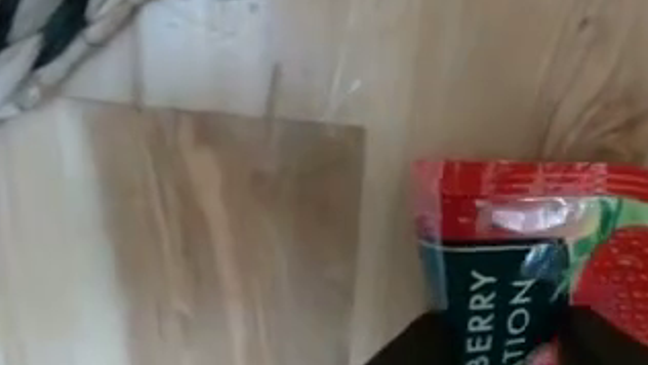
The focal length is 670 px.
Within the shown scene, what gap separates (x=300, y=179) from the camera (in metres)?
0.088

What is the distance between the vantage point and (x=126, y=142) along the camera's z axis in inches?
3.47

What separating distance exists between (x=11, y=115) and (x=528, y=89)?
63 millimetres

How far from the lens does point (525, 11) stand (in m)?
0.079

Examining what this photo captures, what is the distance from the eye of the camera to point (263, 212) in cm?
9.0

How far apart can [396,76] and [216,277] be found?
3.6cm

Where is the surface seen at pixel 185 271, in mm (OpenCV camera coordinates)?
(-18, 12, 93)

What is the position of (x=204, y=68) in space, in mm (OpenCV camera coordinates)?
(-14, -13, 85)

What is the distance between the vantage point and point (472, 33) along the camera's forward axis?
0.081 meters

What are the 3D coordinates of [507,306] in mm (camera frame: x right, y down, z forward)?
(24, 16, 83)

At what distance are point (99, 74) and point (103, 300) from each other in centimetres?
3.0

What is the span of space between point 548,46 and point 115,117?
0.054m

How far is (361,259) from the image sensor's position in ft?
0.297

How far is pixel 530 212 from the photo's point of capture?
3.13 inches

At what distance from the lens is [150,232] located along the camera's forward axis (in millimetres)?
92

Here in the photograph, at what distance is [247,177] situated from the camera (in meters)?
0.088

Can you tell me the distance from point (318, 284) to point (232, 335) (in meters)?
0.014
